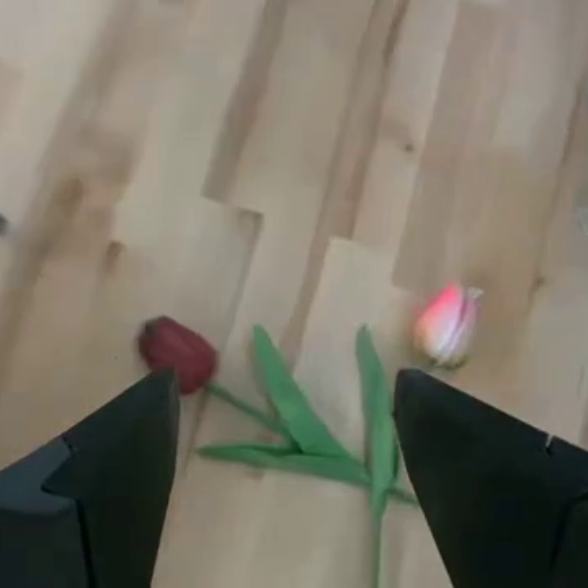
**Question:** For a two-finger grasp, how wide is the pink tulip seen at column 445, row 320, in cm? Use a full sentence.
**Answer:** The true width of the pink tulip seen at column 445, row 320 is 3.0 centimetres.

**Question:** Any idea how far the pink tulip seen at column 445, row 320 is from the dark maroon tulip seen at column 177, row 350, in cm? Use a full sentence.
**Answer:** Taking depth into account, the pink tulip seen at column 445, row 320 and the dark maroon tulip seen at column 177, row 350 are 15.1 centimetres apart.

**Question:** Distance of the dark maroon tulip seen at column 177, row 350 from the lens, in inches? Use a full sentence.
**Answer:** Along the camera's viewing axis, the dark maroon tulip seen at column 177, row 350 is 11.5 inches out.

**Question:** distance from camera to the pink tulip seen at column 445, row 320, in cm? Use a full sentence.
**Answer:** The camera sees the pink tulip seen at column 445, row 320 at a depth of 29.7 centimetres.

